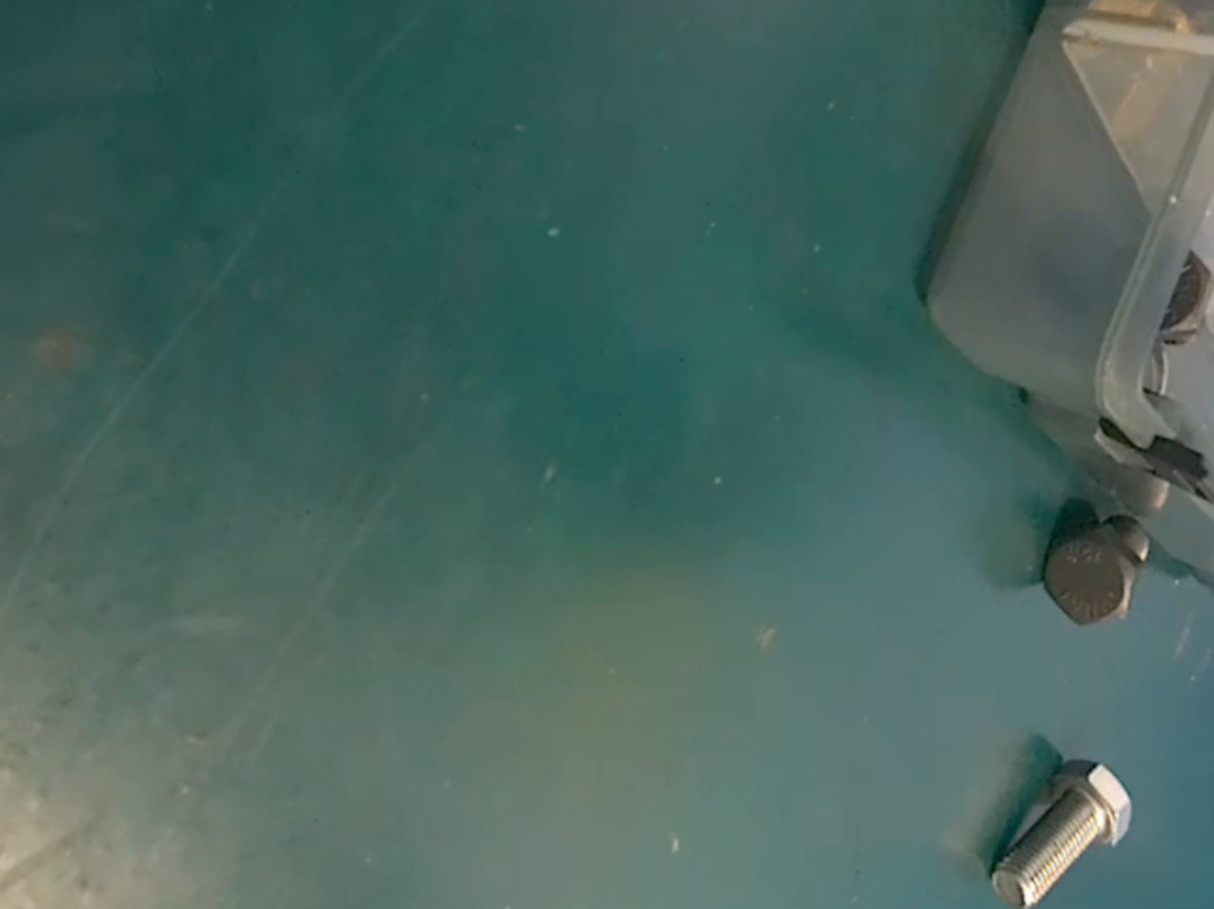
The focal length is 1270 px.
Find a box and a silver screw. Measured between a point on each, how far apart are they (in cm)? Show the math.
Box: at (1043, 191), depth ~ 24.3 cm
Silver screw: at (1060, 832), depth ~ 37.9 cm
Difference across the image ~ 17.5 cm
Depth difference = 37.9 - 24.3 = 13.6 cm
Straight-line distance = sqrt(difference across the image**2 + depth difference**2) = sqrt(17.5**2 + 13.6**2) = 22.2 cm
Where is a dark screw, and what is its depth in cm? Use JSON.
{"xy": [1092, 567], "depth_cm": 34.0}
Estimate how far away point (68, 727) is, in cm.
13.4
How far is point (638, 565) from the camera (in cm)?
20.4
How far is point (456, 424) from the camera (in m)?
0.165
